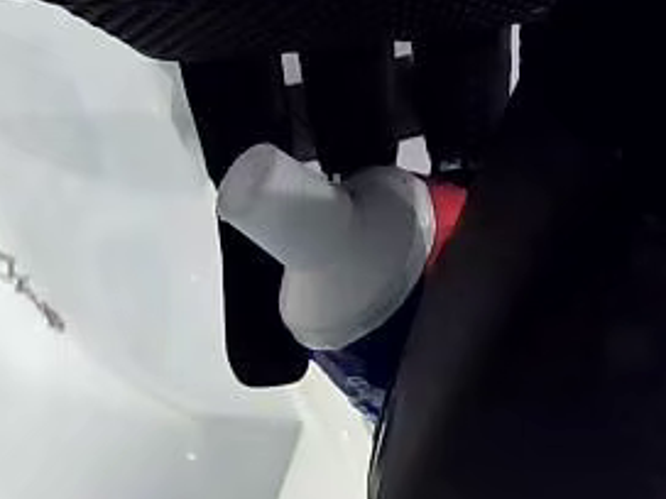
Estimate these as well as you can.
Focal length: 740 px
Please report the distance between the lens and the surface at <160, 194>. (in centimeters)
I'd estimate 52.7cm.
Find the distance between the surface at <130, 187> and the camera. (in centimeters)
The surface at <130, 187> sits about 52.5cm away.
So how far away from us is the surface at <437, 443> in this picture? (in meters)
Depth: 0.073m.
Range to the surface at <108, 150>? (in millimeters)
Around 515mm.
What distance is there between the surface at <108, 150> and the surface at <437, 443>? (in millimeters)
~477mm
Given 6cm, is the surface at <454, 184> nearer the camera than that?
nope
